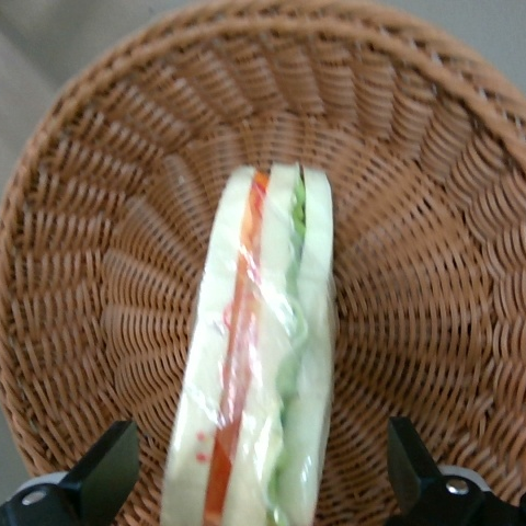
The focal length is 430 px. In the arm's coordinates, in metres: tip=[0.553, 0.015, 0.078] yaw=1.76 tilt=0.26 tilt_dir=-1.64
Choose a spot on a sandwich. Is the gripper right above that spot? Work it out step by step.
Sandwich: pixel (261, 363)
Where the gripper would land: (259, 405)
Error right in the picture ≈ 0.007 m
Error up in the picture ≈ 0.023 m
Picture right, in the arm's axes = (cos(yaw), sin(yaw)) = (cos(1.76), sin(1.76)) = (-0.188, 0.982)
Picture up, in the arm's axes = (-sin(yaw), cos(yaw)) = (-0.982, -0.188)
Move = error right · picture right + error up · picture up = 0.007 · (-0.188, 0.982) + 0.023 · (-0.982, -0.188) = (-0.024, 0.003) m
New position = tip + move = (0.553, 0.015) + (-0.024, 0.003) = (0.529, 0.018) m
Distance to move = √((-0.024)² + 0.003²) = 0.024 m
Lined up (within 0.02 m)? 0.024 ≥ 0.02, so no
